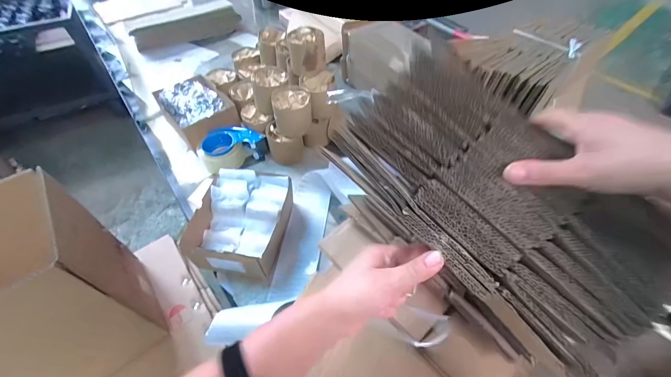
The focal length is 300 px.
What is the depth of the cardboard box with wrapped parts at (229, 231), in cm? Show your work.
Edges: (252, 169), (218, 272)
Real size ≈ 22.3 cm
Size in pixels = √((252 - 218)² + (272 - 169)²) = 108 px
Distance = focal length × real size / size in pixels = 300 × 22.3 / 108 = 61.9 cm
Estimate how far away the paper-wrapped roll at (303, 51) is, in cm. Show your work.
Edges: (300, 26), (300, 75)
Real size ≈ 12.2 cm
Size in pixels = 75 - 26 = 49 px
Distance = focal length × real size / size in pixels = 300 × 12.2 / 49 = 74.7 cm
